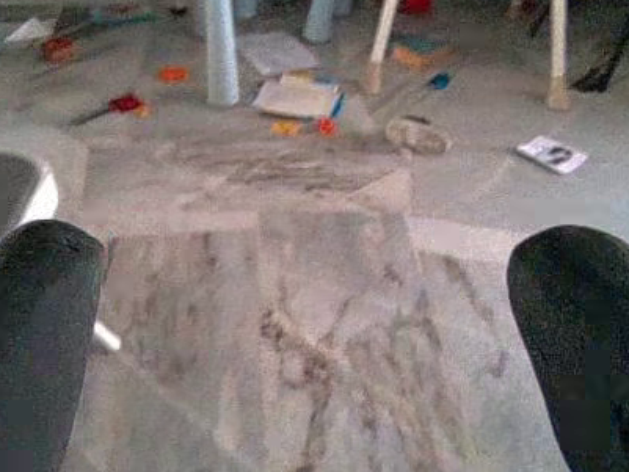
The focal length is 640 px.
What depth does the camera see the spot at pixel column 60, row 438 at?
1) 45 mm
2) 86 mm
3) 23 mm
2)
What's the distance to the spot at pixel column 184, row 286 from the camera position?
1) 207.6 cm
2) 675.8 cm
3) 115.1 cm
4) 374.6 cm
3)
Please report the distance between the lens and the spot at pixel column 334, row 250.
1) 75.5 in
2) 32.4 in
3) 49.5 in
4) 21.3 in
3)
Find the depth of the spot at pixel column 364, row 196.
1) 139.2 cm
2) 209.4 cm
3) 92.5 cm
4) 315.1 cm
1)
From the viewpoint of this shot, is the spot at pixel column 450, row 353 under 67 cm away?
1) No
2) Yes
1)
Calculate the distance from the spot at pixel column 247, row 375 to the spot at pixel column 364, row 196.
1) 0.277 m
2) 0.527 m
2)
